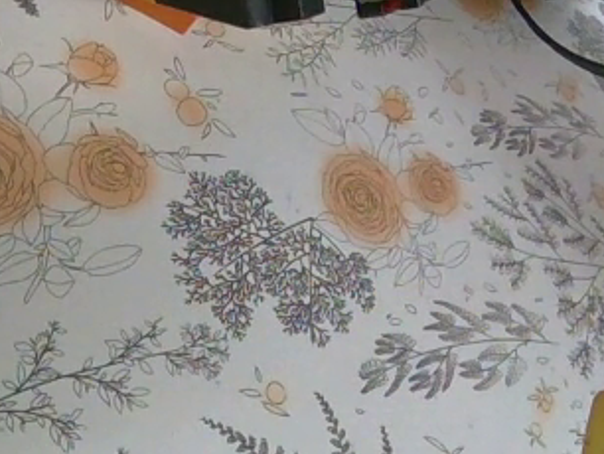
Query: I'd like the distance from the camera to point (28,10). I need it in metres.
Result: That's 0.251 m.
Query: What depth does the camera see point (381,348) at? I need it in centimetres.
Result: Roughly 28.7 cm.
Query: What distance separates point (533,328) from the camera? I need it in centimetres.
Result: It's roughly 33.7 cm from the lens.
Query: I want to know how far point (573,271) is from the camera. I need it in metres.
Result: Somewhere near 0.368 m.
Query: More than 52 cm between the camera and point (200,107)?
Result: Nope
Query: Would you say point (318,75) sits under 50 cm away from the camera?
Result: Yep
